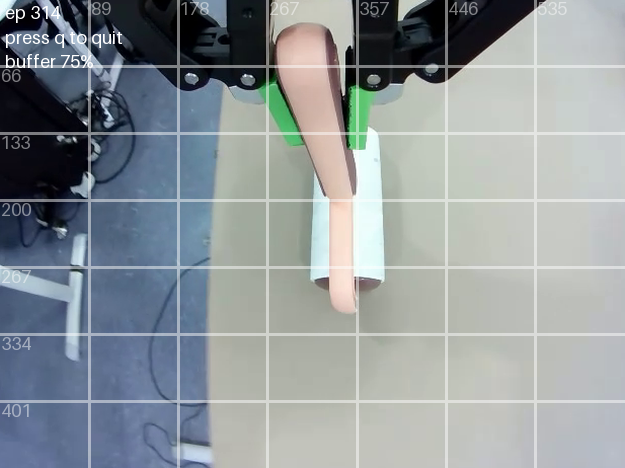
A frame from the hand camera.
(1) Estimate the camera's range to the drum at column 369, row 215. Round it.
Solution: ~21 cm
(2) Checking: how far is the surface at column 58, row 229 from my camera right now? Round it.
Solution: ~130 cm
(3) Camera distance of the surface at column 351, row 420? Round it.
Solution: ~22 cm
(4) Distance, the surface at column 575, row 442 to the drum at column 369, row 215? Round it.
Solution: ~24 cm
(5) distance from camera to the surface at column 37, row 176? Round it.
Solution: ~114 cm
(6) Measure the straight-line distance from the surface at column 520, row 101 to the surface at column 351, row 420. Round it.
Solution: ~29 cm
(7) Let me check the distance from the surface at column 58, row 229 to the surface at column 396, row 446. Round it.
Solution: ~158 cm
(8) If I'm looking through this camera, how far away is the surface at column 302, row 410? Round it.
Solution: ~23 cm
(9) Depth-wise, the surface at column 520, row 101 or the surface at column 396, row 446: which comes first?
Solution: The surface at column 396, row 446
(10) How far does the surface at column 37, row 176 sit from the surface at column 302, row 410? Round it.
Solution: ~145 cm
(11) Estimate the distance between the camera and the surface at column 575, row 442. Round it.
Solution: ~20 cm
